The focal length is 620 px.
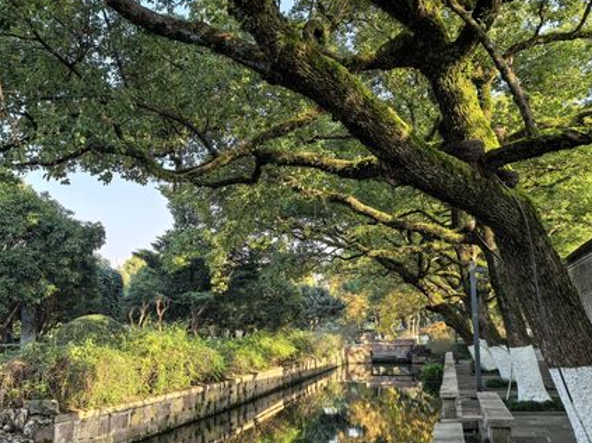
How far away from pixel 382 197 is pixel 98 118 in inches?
366

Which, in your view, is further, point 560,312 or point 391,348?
point 391,348

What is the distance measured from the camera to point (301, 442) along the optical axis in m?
14.0

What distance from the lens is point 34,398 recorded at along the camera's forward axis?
10399 millimetres

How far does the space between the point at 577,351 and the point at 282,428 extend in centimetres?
1153

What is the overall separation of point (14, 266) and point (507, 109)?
14.9 metres

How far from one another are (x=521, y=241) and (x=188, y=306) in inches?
848

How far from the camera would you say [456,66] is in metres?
6.38

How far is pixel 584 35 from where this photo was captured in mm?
8618

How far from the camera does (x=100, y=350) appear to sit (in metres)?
12.0

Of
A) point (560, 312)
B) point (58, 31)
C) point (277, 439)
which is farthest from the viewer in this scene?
point (277, 439)

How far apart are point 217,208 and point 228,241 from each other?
3.24 metres

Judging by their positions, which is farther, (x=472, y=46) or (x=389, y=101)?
(x=389, y=101)

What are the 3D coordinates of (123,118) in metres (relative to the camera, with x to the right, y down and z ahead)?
(-1.97, -1.18, 6.89)

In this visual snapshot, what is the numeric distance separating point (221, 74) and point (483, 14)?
12.3 feet

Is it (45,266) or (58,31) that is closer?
(58,31)

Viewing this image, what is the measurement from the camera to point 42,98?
6.60 metres

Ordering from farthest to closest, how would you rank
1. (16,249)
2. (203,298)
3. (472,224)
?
(203,298)
(16,249)
(472,224)

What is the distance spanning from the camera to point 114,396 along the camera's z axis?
11.9m

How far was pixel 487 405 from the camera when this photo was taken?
29.3 feet

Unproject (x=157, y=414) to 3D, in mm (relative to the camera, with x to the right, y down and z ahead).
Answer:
(-3104, 4314, 13689)

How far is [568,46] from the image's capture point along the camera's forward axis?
11.4 meters

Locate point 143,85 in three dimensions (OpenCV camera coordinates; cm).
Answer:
(-202, -180, 801)
